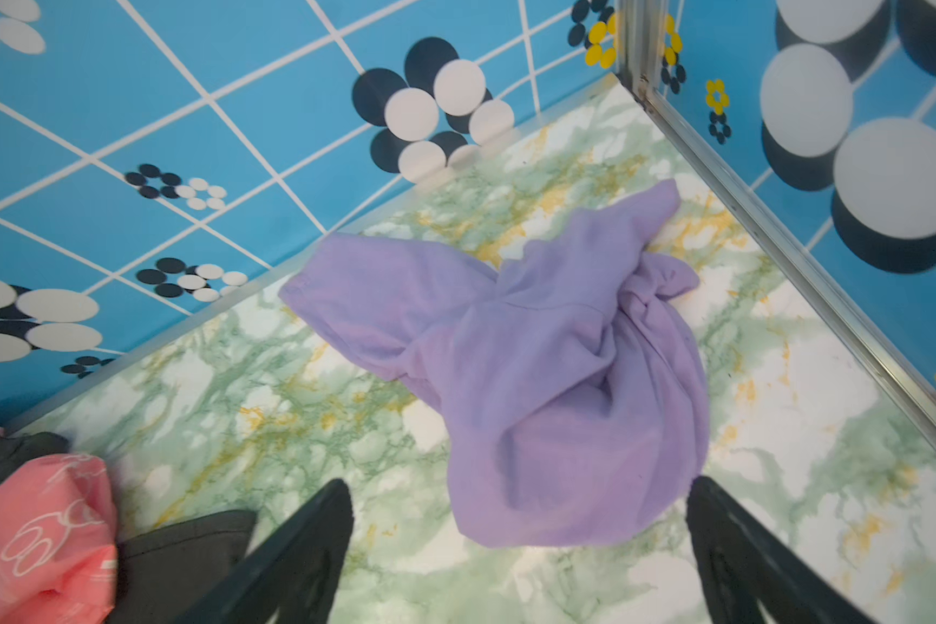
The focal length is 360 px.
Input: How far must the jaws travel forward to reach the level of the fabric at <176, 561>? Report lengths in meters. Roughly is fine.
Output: 0.12 meters
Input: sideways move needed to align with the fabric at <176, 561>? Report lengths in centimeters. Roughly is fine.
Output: 29 centimeters to the left
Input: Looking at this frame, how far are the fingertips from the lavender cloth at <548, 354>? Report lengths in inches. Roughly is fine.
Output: 5 inches
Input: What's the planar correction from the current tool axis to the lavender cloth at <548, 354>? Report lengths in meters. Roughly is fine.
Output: 0.02 meters to the right, then 0.04 meters down
